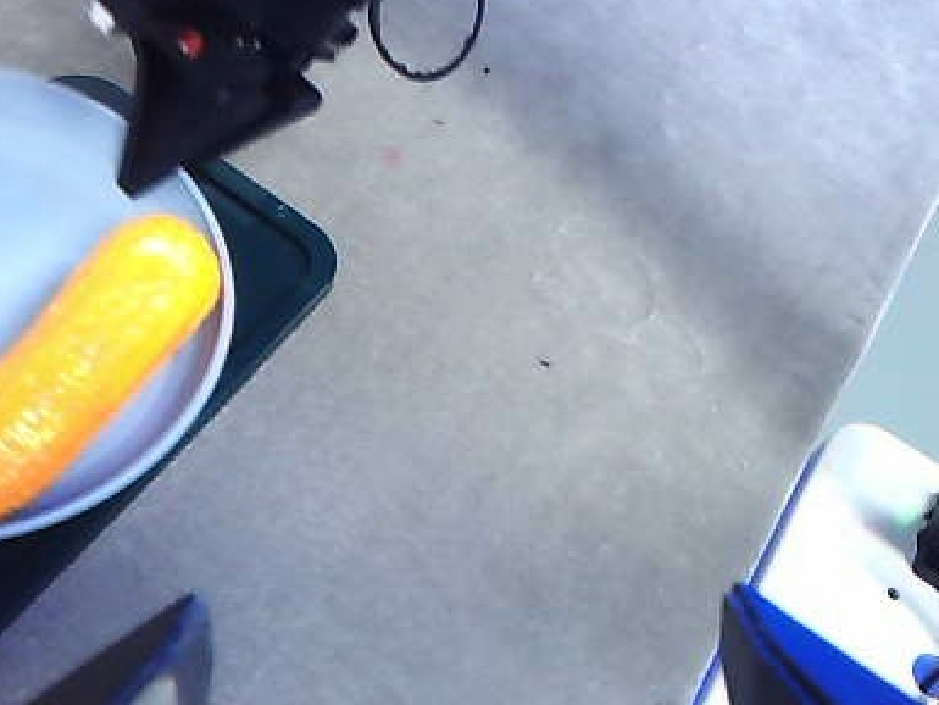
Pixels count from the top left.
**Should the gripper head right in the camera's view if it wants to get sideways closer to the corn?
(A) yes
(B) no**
(B) no

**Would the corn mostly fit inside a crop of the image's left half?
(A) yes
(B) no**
(A) yes

